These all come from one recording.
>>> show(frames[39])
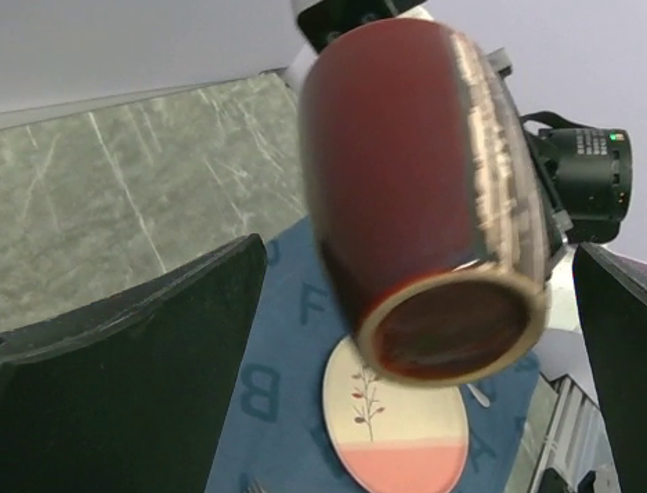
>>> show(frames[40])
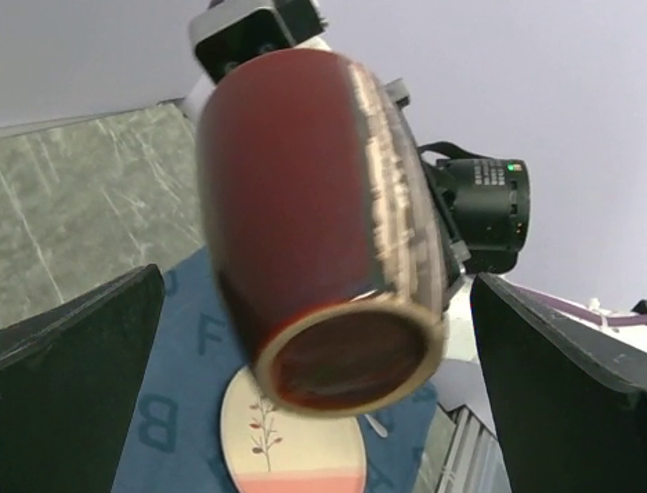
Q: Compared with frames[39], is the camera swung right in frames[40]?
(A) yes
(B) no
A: A
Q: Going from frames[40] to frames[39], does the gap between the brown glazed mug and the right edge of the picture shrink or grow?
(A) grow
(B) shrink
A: B
